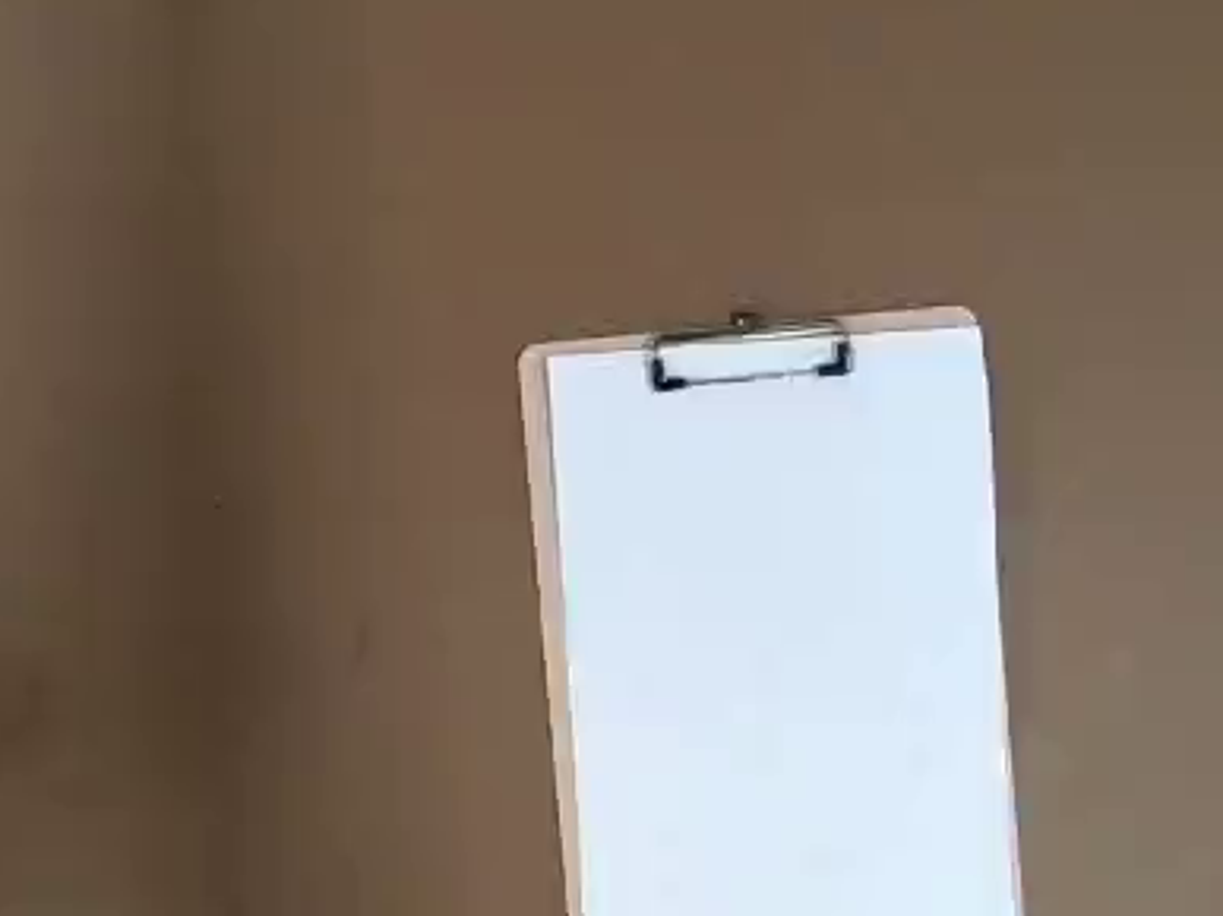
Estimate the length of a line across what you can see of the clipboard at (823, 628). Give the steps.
Physical span ≈ 22.2 cm
Opposite edges: (543, 651), (997, 615)
Apparent span = √((997 - 543)² + (651 - 615)²) = 455 px
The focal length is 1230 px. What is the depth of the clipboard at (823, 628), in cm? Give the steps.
Depth = focal length × physical span / apparent span = 1230 × 22.2 / 455 = 60.0 cm
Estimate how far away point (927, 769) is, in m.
0.598
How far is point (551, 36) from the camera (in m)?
0.598
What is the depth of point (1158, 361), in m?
0.592
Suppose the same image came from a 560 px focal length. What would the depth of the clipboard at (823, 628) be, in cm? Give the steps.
Depth = focal length × physical span / apparent span = 560 × 22.2 / 455 = 27.3 cm
